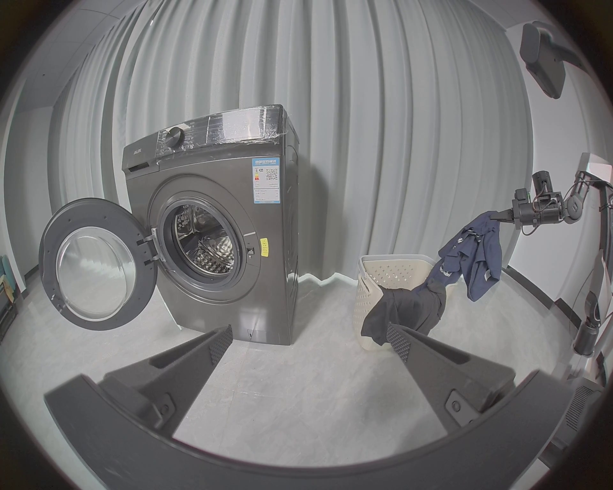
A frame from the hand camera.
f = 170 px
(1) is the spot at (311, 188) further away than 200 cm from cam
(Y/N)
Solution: N
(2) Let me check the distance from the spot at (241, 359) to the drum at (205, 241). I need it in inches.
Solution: 23.7 in
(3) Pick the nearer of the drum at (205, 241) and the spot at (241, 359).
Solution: the spot at (241, 359)
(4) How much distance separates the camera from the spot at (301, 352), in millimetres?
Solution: 635 mm
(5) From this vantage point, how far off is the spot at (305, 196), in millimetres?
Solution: 927 mm
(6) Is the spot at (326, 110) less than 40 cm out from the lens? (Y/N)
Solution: N
